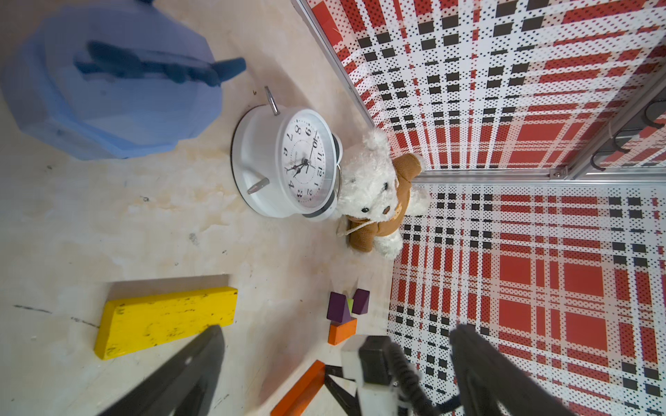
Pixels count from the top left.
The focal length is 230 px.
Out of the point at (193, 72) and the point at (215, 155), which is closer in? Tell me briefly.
The point at (193, 72).
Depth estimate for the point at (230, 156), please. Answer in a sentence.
It's 21.8cm away.
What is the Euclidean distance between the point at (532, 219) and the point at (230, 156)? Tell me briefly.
~79.9cm
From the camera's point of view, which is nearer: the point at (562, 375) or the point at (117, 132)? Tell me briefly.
Closer: the point at (117, 132)
